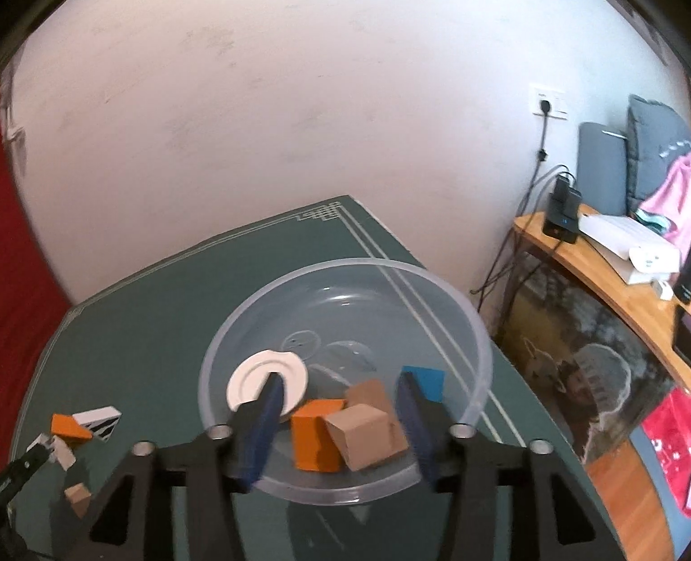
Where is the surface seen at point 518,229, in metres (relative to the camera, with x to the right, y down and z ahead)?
(0.395, -0.124, 0.539)

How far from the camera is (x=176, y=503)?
0.128 meters

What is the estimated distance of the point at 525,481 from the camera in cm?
5.0

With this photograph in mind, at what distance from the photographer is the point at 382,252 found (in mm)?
346

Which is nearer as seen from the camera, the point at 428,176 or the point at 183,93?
the point at 183,93

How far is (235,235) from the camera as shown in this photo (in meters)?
0.487

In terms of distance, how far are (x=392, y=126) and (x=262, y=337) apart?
0.466 metres

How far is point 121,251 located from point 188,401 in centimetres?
48.7

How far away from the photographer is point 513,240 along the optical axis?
2.171ft

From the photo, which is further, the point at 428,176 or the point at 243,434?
the point at 428,176

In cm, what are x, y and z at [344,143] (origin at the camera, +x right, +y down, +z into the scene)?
(-0.2, -26.5, 49.0)

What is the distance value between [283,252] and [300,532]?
0.346 meters

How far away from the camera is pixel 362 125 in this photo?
0.478 metres

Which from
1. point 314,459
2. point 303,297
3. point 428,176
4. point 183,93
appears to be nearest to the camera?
point 314,459

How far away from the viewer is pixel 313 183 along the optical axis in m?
0.519

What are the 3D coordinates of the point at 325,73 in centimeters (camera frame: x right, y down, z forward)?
(-3.6, -38.7, 41.0)

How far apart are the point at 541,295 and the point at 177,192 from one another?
2.817 ft

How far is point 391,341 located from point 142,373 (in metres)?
0.279

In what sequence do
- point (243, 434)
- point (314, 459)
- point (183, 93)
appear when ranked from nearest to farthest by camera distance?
point (243, 434) → point (314, 459) → point (183, 93)

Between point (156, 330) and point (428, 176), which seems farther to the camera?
point (428, 176)

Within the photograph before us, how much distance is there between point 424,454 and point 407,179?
562mm

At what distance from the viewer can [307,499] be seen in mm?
109

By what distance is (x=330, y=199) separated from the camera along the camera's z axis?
53.2 cm
